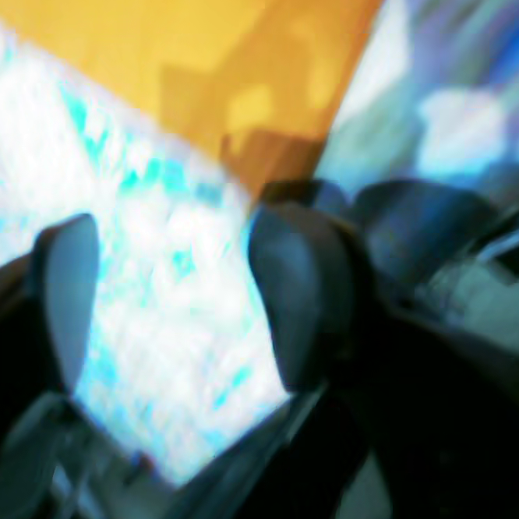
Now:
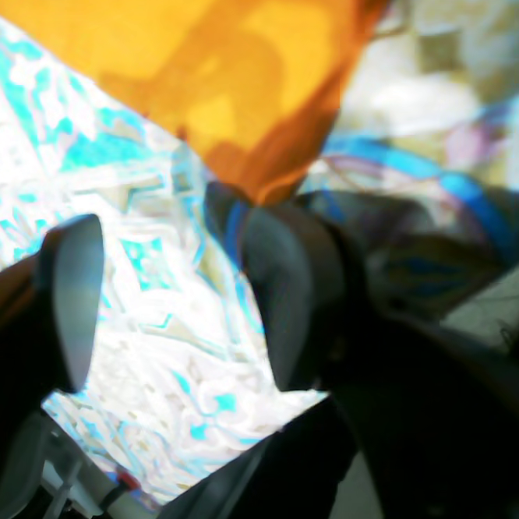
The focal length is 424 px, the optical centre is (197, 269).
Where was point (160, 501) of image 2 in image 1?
[178, 483]
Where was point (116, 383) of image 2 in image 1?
[145, 367]
